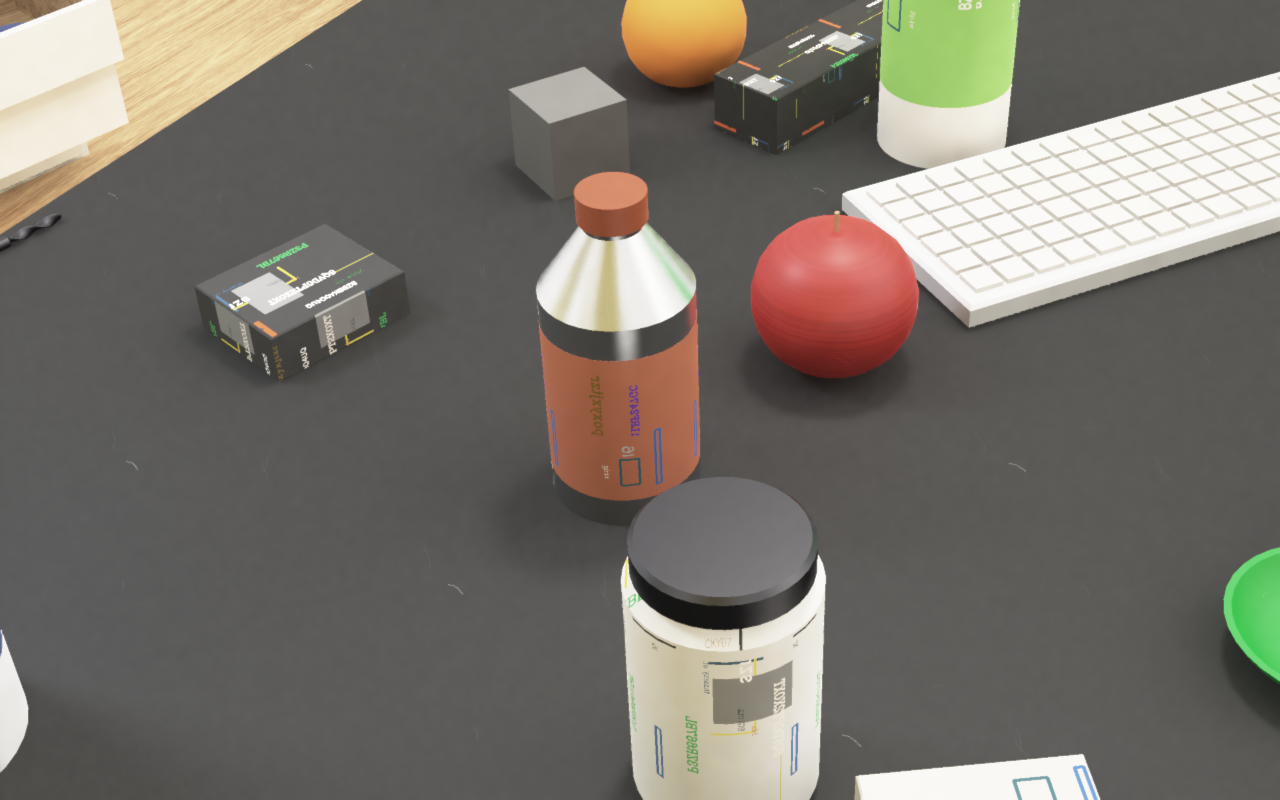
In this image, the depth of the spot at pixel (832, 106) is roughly 105.8 cm.
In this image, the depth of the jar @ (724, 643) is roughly 57.6 cm.
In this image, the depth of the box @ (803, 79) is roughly 103.2 cm.
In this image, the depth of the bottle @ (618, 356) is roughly 72.4 cm.
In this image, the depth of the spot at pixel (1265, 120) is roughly 101.4 cm.
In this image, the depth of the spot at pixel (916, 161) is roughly 101.9 cm.
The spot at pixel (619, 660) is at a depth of 71.5 cm.
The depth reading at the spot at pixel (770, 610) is 57.3 cm.
